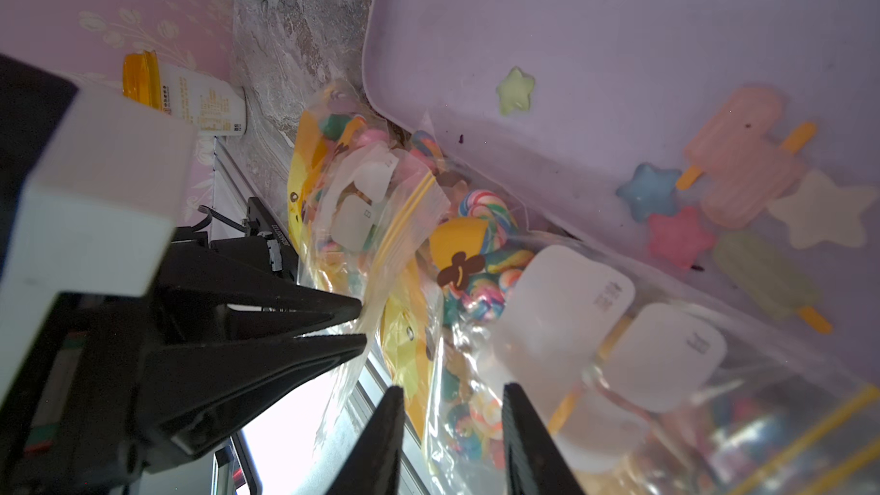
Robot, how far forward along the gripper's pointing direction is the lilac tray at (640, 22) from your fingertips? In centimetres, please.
8
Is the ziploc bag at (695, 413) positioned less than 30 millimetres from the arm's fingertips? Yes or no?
No.
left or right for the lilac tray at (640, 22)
right
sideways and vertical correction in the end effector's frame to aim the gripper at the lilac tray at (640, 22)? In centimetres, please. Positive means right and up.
7, 9
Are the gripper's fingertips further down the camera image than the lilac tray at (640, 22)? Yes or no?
Yes.
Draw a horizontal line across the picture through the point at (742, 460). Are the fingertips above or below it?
Above.
